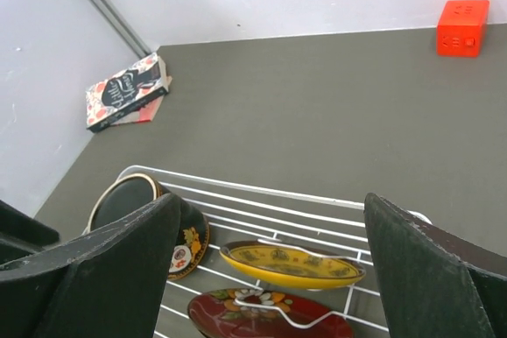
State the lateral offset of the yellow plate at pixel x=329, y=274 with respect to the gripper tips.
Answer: Right: 5.1 cm
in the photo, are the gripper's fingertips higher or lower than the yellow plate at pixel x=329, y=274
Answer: Higher
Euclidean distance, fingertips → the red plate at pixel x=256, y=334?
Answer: 19.0 cm
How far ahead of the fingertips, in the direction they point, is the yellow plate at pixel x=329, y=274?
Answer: 4.2 cm
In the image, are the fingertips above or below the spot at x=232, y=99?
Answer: Below
